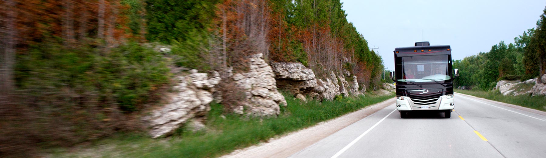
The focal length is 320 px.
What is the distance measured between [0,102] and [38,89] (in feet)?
2.15

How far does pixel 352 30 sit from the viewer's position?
46.7m

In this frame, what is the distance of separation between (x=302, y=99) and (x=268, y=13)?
20.4ft

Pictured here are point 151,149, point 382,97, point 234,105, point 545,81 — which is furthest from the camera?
point 382,97

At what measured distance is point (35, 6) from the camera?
613 cm

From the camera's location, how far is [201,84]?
442 inches

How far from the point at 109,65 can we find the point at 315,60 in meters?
22.5

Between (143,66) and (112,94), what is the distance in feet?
4.80

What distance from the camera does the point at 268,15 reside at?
20109mm

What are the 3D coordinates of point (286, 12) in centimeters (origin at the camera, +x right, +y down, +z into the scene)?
(101, -512, 2414)

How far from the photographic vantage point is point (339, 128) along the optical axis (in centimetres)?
1266

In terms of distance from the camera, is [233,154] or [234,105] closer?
[233,154]

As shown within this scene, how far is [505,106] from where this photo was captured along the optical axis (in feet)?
92.1

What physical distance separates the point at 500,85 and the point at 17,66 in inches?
3343

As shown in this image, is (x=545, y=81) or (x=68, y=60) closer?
(x=68, y=60)

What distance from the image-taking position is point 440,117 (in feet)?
52.1

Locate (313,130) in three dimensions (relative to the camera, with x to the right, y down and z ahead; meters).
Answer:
(1.56, 2.00, 12.24)

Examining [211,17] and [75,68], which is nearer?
[75,68]

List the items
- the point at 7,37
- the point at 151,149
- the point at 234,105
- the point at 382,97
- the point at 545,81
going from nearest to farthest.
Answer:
the point at 7,37, the point at 151,149, the point at 234,105, the point at 545,81, the point at 382,97

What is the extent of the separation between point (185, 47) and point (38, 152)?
23.5ft

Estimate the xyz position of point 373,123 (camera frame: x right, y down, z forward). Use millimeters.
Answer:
(4394, 1929, 13773)

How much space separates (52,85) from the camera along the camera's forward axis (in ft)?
20.4

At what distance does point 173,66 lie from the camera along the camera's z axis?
10.6 metres
